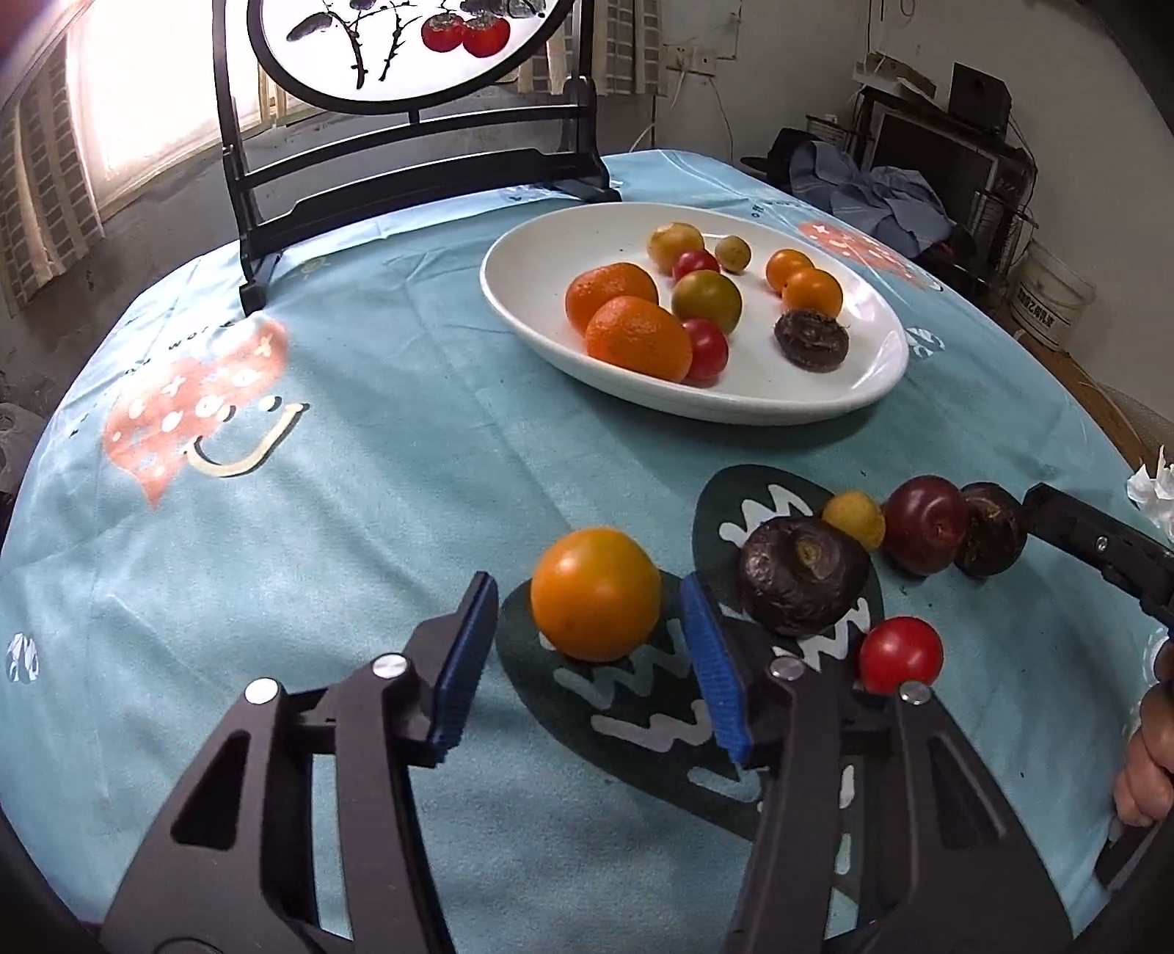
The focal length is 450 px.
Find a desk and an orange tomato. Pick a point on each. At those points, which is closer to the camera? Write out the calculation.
Desk: at (367, 456), depth ≈ 18.1 cm
Orange tomato: at (596, 593), depth ≈ 11.7 cm
Comparison: 11.7 < 18.1
Closer to the camera: orange tomato
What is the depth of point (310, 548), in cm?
14.9
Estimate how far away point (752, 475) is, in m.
0.18
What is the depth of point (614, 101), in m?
0.84
